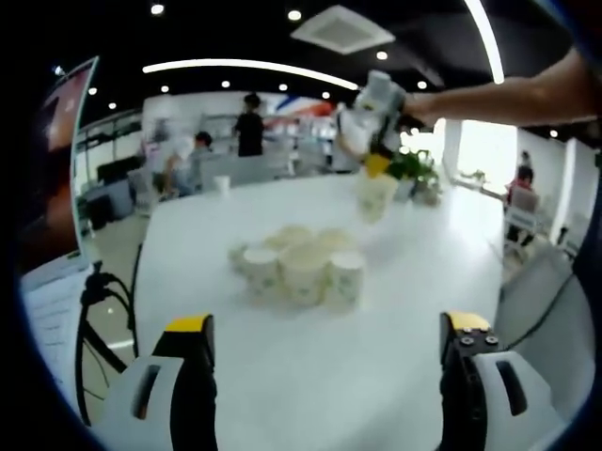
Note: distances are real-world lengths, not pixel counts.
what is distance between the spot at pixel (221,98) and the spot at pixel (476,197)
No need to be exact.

~5.2m

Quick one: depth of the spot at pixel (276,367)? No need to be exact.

It's roughly 0.2m from the lens.

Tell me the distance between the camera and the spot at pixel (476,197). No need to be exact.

I'd estimate 1.3m.

